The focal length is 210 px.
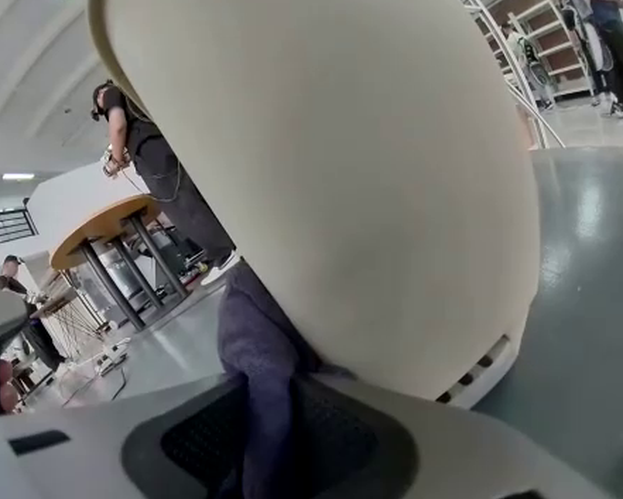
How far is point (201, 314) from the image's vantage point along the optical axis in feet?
2.603

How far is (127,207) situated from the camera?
99.9cm

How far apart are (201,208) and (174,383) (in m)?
0.978

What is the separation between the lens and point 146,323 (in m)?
1.211

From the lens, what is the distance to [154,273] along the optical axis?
175.1cm

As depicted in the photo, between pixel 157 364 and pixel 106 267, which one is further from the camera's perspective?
pixel 106 267

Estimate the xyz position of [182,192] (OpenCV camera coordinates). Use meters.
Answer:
(-0.717, -0.338, 1.056)

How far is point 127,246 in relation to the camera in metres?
1.664

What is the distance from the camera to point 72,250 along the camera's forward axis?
2.752 ft

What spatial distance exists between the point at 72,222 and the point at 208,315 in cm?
468.0

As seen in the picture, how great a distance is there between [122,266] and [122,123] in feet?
5.509

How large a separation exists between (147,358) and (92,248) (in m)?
1.024

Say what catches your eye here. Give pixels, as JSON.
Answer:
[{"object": "cloth", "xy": [259, 393]}]

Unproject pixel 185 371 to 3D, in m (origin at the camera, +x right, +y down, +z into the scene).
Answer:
(-0.303, 0.304, 0.417)

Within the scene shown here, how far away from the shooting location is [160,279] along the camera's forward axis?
5.810 feet

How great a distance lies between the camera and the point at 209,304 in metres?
0.863
